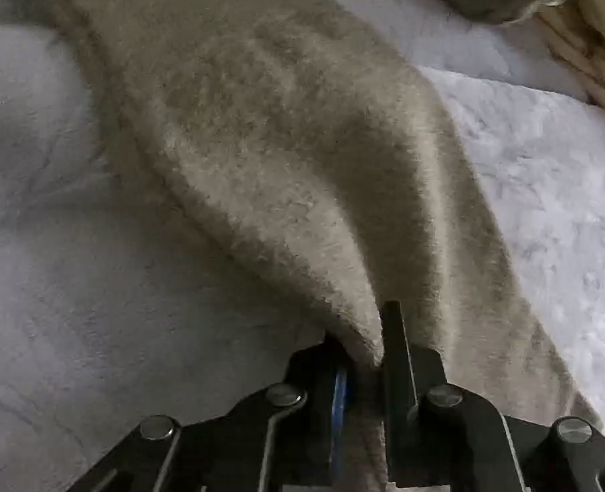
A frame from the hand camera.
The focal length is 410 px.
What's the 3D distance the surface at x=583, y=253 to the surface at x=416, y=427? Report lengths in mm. My estimate is 182 mm.
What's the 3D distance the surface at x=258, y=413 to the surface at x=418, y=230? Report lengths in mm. My estimate is 67 mm.
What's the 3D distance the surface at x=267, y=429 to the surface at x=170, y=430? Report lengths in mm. My estimate is 18 mm.
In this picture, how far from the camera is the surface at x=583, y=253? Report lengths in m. I'd say 0.191 m.
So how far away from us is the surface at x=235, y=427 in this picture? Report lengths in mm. Estimated at 68 mm.
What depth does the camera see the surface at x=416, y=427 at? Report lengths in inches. That's 2.8 in.
